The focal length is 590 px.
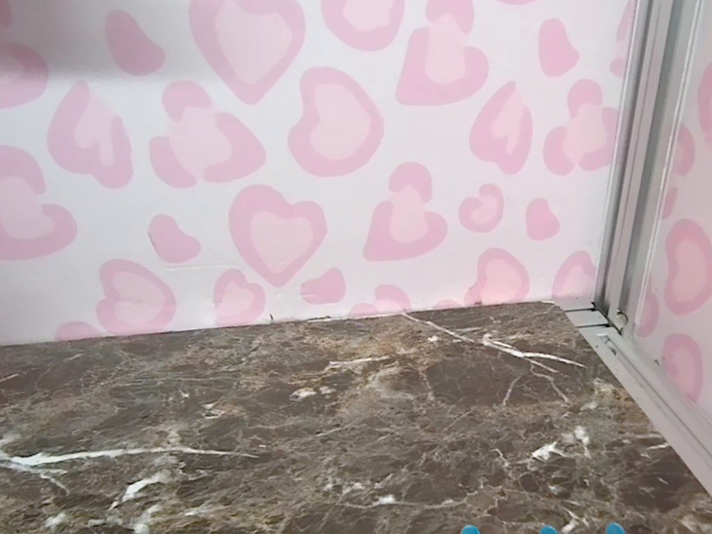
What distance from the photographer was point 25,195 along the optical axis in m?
0.48

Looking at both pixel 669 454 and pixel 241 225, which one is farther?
pixel 241 225

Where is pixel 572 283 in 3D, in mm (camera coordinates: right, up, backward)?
(203, -15, -529)

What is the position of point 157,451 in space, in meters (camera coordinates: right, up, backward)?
(-0.110, -0.099, -0.345)

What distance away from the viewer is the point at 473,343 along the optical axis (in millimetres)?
431

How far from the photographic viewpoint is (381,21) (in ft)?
1.50

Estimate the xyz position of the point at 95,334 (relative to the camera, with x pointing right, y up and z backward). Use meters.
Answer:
(-0.203, -0.056, -0.512)

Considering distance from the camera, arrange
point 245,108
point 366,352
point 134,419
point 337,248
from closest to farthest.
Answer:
point 134,419, point 366,352, point 245,108, point 337,248

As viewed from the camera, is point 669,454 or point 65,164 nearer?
point 669,454

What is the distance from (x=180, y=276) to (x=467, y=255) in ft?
0.77

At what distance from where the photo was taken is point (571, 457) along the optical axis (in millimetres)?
310

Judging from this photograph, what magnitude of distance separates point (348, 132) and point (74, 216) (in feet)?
0.68

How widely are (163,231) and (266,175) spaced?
8.8 cm

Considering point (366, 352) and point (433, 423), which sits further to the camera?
point (366, 352)

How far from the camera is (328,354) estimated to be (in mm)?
430

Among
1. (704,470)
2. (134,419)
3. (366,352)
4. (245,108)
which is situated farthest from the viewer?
(245,108)

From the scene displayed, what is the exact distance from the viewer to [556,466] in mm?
303

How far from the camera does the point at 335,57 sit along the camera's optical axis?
1.514 ft

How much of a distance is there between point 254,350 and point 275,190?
0.390 feet

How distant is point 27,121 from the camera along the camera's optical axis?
46.5 centimetres

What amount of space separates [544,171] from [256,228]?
24.0 cm

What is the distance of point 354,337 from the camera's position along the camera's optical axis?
0.45 metres

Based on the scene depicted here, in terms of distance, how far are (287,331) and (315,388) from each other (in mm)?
82
